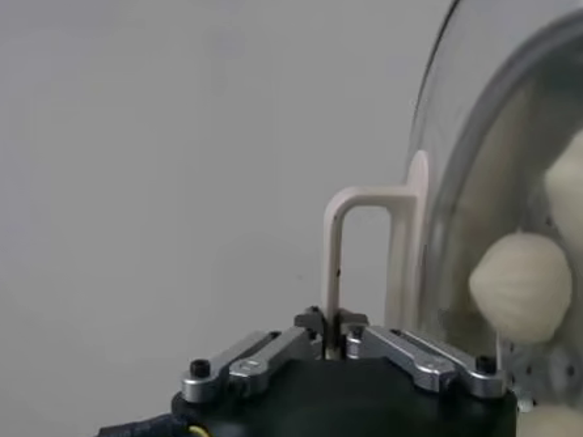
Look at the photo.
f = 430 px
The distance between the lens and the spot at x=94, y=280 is 0.546 m.
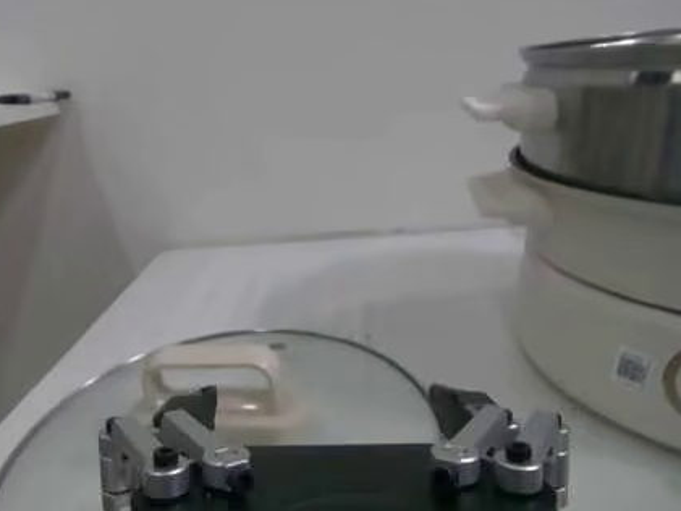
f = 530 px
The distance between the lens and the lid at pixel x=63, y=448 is 0.335 m.
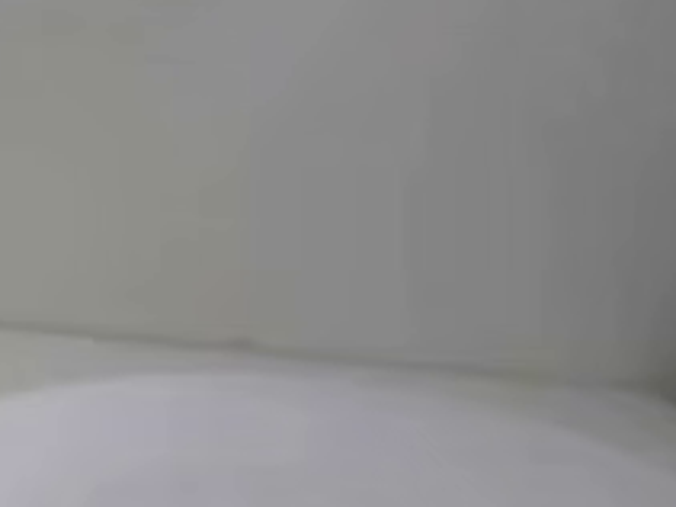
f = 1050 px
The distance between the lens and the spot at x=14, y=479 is 0.373 m.
